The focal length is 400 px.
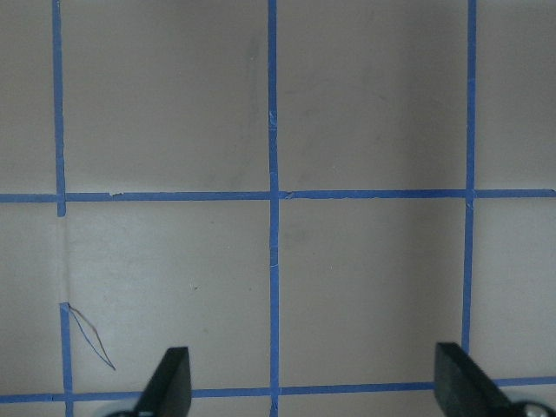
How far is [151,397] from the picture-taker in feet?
0.369

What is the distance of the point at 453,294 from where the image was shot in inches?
19.63

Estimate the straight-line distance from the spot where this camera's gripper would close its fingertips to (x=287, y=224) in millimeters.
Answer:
324

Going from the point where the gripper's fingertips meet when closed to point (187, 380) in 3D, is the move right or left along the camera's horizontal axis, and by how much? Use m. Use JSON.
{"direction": "left", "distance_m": 0.044}

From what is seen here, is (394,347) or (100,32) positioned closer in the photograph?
(100,32)

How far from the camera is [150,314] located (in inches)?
18.95

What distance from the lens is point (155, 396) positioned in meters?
0.113

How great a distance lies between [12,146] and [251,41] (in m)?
0.299

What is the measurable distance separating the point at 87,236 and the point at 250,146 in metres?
0.218

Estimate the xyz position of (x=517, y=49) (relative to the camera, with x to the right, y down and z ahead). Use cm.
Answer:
(28.5, -19.1, 48.2)

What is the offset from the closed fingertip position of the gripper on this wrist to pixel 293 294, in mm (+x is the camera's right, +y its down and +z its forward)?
(4, 46, 328)

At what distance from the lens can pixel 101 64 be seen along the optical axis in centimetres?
45.8

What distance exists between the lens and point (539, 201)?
1.628ft

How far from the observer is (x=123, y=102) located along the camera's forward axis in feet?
1.518

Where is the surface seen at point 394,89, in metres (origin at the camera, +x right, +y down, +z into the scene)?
(0.136, -0.141, 0.477)

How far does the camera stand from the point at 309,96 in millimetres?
473

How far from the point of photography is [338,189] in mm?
482

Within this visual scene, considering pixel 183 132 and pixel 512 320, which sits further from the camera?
pixel 512 320

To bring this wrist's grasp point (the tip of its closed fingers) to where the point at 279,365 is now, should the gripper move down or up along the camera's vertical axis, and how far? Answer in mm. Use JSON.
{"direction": "down", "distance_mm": 134}

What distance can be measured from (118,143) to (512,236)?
0.486 metres

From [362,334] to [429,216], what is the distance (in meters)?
0.166

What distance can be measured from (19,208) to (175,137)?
19.7cm

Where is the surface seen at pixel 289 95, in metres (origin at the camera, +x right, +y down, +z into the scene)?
(0.012, -0.131, 0.471)

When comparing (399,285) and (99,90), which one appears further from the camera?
(399,285)

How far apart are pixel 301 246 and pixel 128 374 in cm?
26.0
